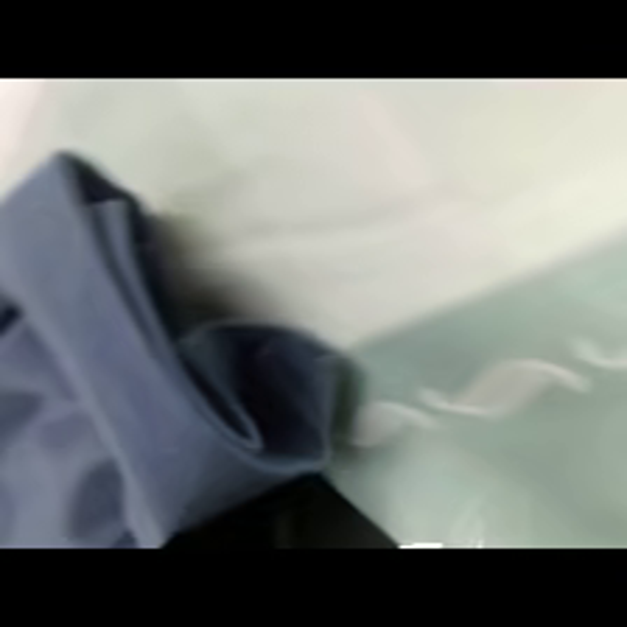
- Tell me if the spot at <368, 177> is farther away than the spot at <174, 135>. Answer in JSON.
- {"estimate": false}
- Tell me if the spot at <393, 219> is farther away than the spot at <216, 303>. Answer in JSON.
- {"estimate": false}
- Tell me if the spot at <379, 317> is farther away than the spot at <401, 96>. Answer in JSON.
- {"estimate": true}
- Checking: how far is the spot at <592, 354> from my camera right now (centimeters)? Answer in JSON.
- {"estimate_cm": 12.3}
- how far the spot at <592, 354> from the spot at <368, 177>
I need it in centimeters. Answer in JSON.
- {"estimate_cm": 5.6}
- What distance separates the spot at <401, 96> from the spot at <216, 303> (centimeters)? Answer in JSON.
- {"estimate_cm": 7.6}
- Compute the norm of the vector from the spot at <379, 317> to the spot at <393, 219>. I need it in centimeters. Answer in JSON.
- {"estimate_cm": 2.4}
